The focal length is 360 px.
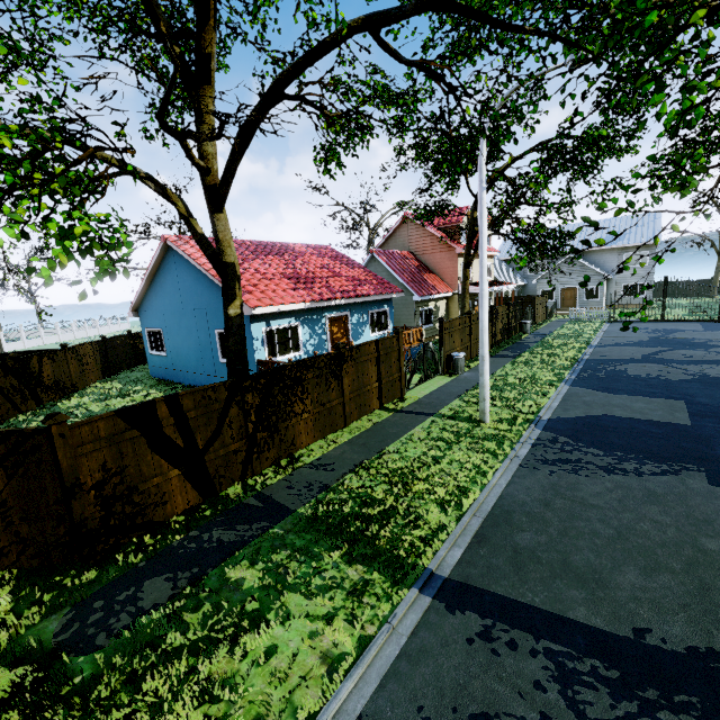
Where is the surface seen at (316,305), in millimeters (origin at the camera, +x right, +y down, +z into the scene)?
(-1862, -2346, 15477)

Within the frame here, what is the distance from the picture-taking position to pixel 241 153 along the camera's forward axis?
735cm

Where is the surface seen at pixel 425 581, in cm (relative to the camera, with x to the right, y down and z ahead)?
(98, 330, 537)

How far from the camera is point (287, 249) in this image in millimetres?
19766

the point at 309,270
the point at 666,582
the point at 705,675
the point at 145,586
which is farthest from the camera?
the point at 309,270

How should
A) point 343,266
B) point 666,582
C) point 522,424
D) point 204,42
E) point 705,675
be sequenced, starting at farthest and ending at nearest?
point 343,266 → point 522,424 → point 204,42 → point 666,582 → point 705,675

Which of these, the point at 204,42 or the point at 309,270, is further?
the point at 309,270

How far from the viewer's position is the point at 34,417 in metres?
13.5

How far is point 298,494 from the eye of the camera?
304 inches

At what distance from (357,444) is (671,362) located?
15.6 meters

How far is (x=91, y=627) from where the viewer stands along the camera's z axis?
4.96m

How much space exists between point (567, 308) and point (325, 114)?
3706 centimetres

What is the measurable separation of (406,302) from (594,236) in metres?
28.0

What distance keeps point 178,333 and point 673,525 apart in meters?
18.4

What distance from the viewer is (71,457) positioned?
570 cm

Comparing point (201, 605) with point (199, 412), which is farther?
point (199, 412)

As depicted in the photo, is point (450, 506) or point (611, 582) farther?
point (450, 506)

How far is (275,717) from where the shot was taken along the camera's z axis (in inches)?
149

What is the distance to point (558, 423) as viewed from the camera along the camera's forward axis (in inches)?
420

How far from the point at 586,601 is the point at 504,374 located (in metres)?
12.1

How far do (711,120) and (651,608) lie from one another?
22.8 meters

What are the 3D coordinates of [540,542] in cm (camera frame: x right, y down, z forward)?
(299, 303, 596)

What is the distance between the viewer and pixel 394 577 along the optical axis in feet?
18.0
